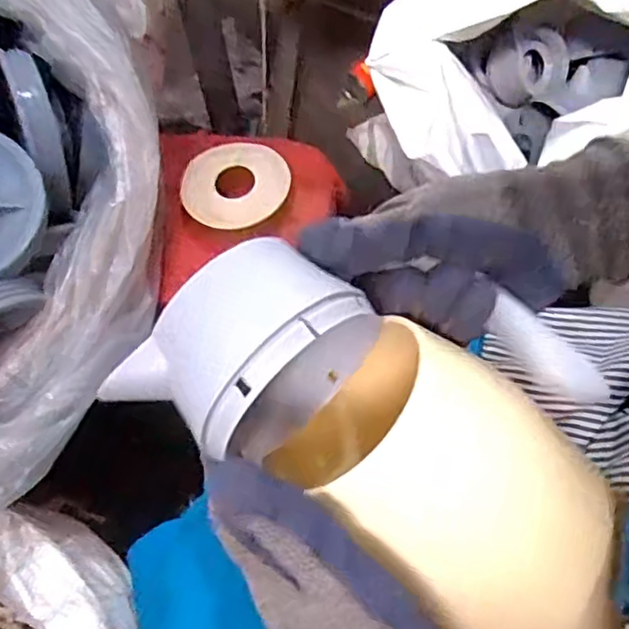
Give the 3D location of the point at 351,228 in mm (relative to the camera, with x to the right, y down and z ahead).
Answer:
(17, -40, 288)

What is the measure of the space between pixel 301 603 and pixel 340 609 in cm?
1.8

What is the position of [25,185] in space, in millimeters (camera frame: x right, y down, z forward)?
(-216, -97, 462)

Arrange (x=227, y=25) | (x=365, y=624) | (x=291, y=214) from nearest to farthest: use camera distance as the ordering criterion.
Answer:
(x=365, y=624) → (x=291, y=214) → (x=227, y=25)

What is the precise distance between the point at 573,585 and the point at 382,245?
0.182 meters

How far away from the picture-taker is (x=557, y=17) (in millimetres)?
778

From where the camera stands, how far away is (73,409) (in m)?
0.422

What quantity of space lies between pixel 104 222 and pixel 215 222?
10.7 cm

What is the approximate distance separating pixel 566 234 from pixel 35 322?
0.367m

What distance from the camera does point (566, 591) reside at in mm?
289

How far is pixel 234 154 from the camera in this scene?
1.912 feet

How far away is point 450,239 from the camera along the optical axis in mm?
288

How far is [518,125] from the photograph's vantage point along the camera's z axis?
783 millimetres

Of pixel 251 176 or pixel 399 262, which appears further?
pixel 251 176

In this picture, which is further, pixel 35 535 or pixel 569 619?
pixel 35 535

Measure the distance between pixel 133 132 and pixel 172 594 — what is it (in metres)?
0.328

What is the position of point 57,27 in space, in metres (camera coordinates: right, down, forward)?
(-0.194, -0.216, 0.466)

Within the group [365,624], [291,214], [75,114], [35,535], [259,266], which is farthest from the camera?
[291,214]

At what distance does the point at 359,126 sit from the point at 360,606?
0.998 meters

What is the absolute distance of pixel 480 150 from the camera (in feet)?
1.892

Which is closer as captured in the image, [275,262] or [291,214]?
[275,262]

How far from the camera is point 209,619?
1.156ft

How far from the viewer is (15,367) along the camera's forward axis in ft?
1.469
